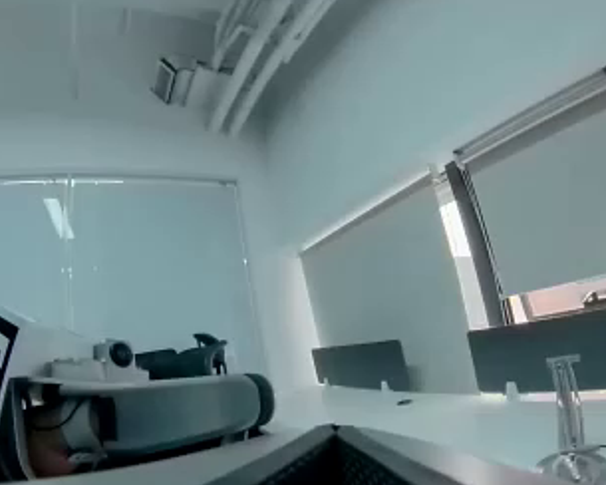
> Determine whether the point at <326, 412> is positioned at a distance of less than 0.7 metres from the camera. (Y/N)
N
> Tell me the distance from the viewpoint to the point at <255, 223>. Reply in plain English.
Close to 2.34 metres.
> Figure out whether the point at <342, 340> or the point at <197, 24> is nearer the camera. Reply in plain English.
Closer: the point at <342, 340>
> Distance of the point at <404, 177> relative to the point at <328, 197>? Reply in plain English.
It's about 0.53 metres.
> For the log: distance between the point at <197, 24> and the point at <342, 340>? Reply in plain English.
Just about 3.04 metres.
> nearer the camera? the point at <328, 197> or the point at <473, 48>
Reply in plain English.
The point at <473, 48>.
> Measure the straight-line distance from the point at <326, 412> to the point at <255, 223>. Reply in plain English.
Straight line: 1.51 metres.
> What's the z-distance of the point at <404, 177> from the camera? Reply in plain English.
It's roughly 1.44 metres from the lens.
